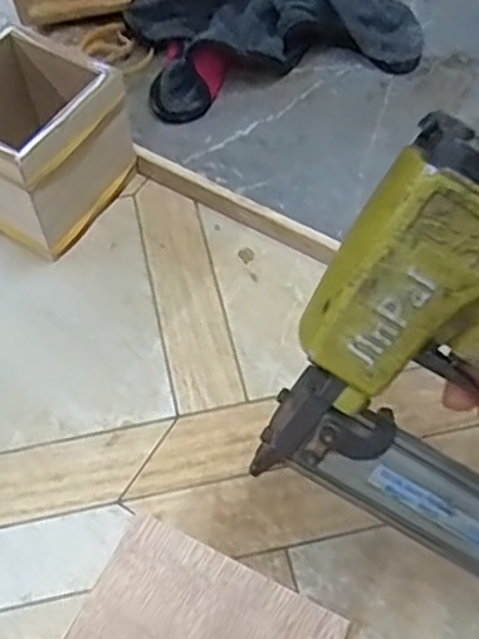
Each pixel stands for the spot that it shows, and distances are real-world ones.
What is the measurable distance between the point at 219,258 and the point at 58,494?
0.168 meters

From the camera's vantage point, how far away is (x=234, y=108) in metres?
0.505

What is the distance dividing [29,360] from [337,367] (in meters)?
0.212

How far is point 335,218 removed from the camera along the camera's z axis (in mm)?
453

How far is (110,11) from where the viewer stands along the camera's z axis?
53.9 cm

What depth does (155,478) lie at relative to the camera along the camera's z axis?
1.221ft

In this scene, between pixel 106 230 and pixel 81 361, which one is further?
pixel 106 230

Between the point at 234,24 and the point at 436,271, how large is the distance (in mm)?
340

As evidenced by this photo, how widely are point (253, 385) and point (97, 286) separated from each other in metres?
0.114

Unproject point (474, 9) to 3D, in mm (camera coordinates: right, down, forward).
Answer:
(179, -238, 551)

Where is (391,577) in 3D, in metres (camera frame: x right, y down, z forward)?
(0.072, 0.122, 0.350)

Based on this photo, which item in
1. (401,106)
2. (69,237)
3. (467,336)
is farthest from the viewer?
(401,106)

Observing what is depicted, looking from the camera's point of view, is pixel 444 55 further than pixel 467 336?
Yes

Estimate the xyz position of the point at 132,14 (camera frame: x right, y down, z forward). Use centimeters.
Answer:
(-8.0, -22.9, 52.6)

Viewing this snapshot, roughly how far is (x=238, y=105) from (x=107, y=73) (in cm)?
13.0

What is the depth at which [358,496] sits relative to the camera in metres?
0.293

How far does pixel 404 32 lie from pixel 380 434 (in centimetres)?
34.8

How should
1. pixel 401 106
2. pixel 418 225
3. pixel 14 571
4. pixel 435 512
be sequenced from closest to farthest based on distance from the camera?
1. pixel 418 225
2. pixel 435 512
3. pixel 14 571
4. pixel 401 106

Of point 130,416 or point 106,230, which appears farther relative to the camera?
point 106,230

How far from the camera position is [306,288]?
428 millimetres

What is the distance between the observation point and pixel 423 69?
52.0 centimetres

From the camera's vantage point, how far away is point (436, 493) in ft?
0.959

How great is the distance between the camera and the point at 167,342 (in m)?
0.412
